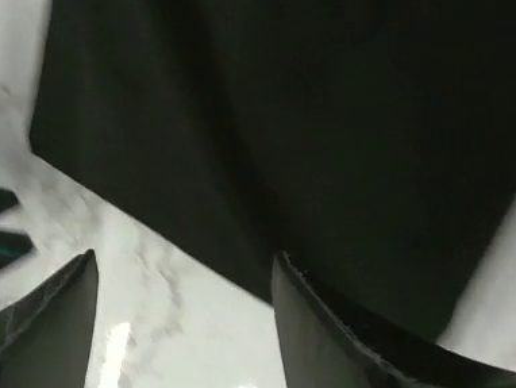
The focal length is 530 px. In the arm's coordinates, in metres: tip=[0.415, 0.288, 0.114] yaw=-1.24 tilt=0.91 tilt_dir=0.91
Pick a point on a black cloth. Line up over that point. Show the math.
Black cloth: pixel (320, 65)
Going straight down, the gripper lands at: (298, 221)
Error right in the picture ≈ 0.007 m
Error up in the picture ≈ 0.061 m
Picture right, in the arm's axes = (cos(yaw), sin(yaw)) = (cos(-1.24), sin(-1.24)) = (0.325, -0.946)
Picture up, in the arm's axes = (-sin(yaw), cos(yaw)) = (0.946, 0.325)
Move = error right · picture right + error up · picture up = 0.007 · (0.325, -0.946) + 0.061 · (0.946, 0.325) = (0.060, 0.013) m
Target = tip + move = (0.415, 0.288) + (0.060, 0.013) = (0.475, 0.301) m
Length of the move = √(0.060² + 0.013²) = 0.061 m
Lined up before the move (within 0.02 m)? 0.061 ≥ 0.02, so no
